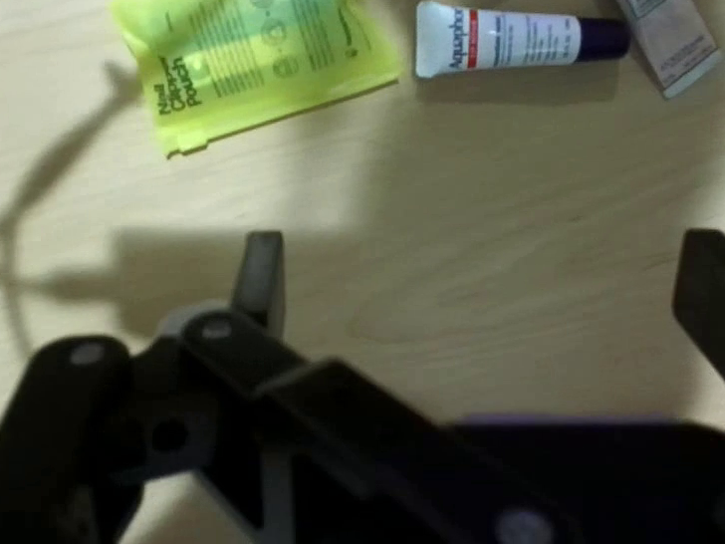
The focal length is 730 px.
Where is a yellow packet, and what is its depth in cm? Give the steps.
Location: (257, 42)
Endpoints: (140, 77), (361, 9)
Span in pixels = √((361 − 140)² + (77 − 9)²) = 231 px
True span ≈ 8.8 cm
Distance from the camera = focal length × true span / span in pixels = 730 × 8.8 / 231 = 27.8 cm
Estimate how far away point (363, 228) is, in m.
0.313
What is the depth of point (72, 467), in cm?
8.5
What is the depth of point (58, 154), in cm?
29.3
